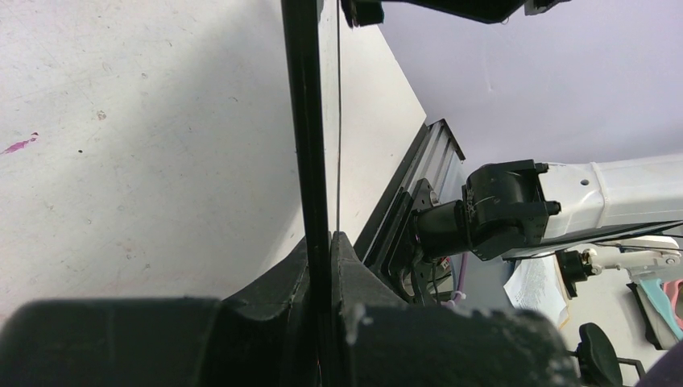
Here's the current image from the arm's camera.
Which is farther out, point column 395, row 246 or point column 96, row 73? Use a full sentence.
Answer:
Seen from the camera, of point column 395, row 246 and point column 96, row 73 the further one is point column 395, row 246.
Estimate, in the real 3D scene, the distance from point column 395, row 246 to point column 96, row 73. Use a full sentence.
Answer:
A straight line from point column 395, row 246 to point column 96, row 73 would be 29.8 cm long.
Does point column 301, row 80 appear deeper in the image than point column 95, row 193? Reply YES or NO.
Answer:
NO
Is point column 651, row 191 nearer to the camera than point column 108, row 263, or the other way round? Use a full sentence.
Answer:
In the depth comparison of point column 108, row 263 and point column 651, row 191, the closer one is point column 108, row 263.
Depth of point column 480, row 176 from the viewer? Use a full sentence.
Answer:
The camera is separated from point column 480, row 176 by 36.7 cm.
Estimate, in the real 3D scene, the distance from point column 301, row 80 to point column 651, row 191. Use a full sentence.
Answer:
The straight-line distance between point column 301, row 80 and point column 651, row 191 is 37.2 cm.
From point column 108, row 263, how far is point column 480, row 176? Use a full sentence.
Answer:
The actual distance between point column 108, row 263 and point column 480, row 176 is close to 33.3 cm.
